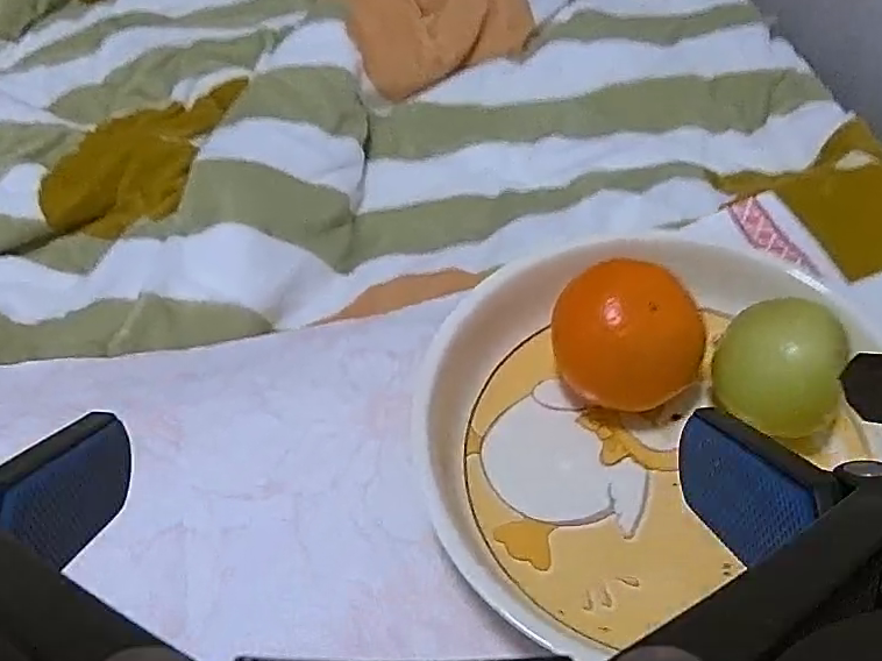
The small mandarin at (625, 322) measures 5.8 centimeters across.
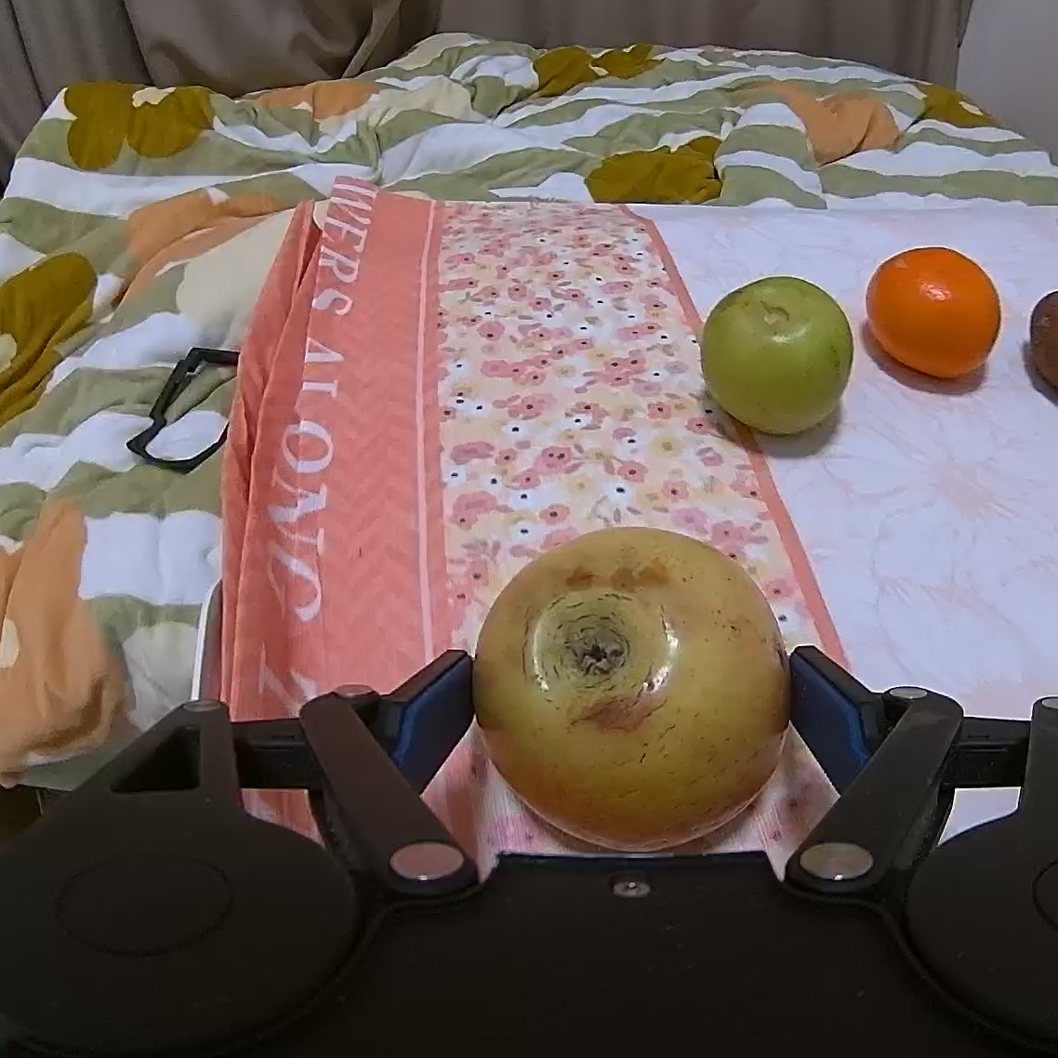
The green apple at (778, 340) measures 5.1 centimeters across.
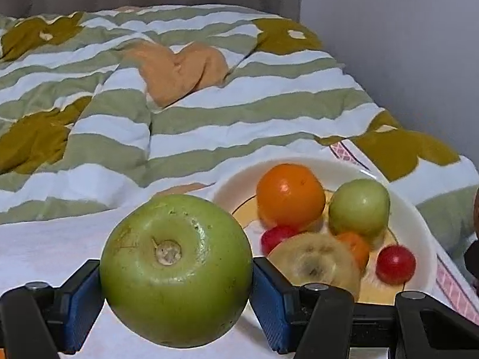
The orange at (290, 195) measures 5.8 centimeters across.
